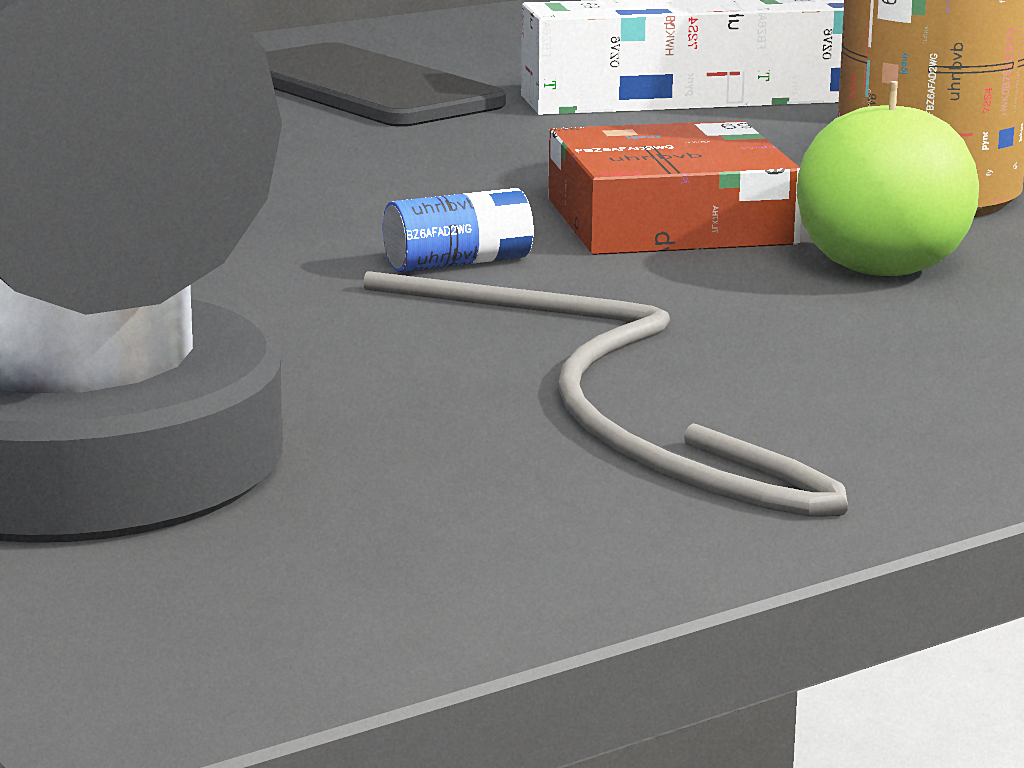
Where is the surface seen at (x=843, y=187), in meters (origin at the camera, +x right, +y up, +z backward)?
(0.117, 0.070, -0.862)

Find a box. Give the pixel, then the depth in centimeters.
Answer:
(679, 54), 112.1 centimeters

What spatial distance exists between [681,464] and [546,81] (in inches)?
17.51

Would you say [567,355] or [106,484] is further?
[567,355]

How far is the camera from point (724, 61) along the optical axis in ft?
3.697

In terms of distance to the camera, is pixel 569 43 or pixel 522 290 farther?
pixel 569 43

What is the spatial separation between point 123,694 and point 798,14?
2.110ft

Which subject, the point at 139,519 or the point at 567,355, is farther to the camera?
the point at 567,355

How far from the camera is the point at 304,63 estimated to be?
1.180m

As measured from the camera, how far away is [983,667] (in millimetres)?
2379

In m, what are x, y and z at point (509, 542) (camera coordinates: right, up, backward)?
(-0.001, -0.043, -0.661)

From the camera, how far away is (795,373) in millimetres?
791

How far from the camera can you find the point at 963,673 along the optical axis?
7.765ft

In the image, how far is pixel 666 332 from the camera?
0.829 meters

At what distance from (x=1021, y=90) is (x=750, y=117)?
0.617ft

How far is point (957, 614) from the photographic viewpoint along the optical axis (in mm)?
670

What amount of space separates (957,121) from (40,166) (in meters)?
0.435

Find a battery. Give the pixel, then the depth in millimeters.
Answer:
(457, 229), 883 millimeters

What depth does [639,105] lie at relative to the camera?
1126 millimetres
